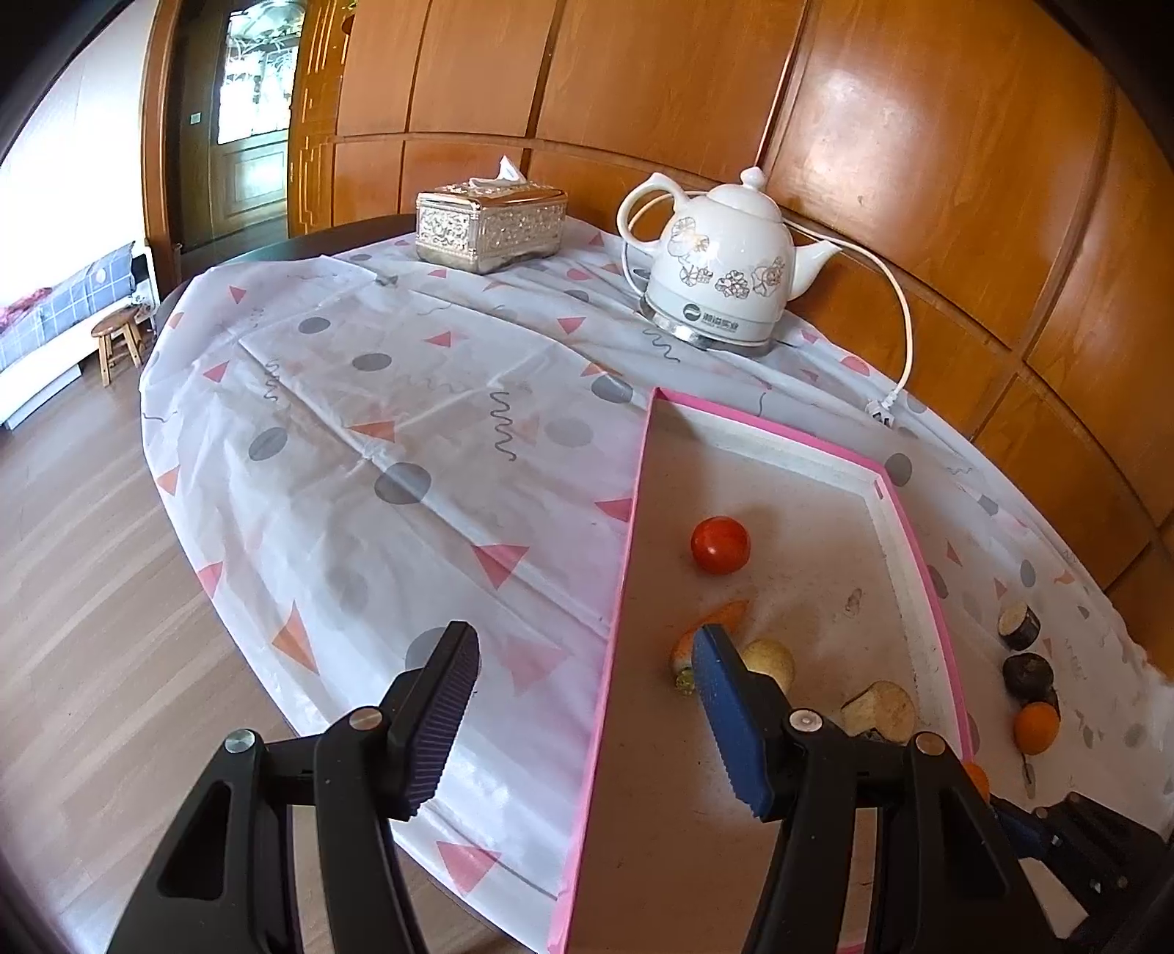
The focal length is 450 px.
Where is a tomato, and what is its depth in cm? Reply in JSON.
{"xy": [719, 541], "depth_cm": 20.5}
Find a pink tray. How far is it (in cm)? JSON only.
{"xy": [666, 859], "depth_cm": 12.3}
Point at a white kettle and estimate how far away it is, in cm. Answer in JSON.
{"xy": [727, 263], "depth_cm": 35.8}
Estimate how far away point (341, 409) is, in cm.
25.5
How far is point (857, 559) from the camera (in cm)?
24.8
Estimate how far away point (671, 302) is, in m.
0.413
